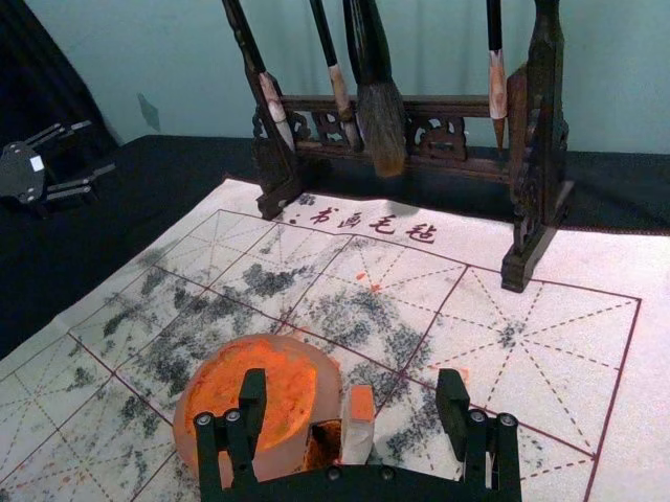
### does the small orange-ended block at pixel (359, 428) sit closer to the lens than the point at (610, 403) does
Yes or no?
Yes

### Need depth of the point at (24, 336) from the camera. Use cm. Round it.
39 cm

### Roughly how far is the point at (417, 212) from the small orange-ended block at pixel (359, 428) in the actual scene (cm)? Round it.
24 cm

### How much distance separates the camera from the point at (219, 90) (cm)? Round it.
60 cm

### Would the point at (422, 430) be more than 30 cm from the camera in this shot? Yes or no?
No

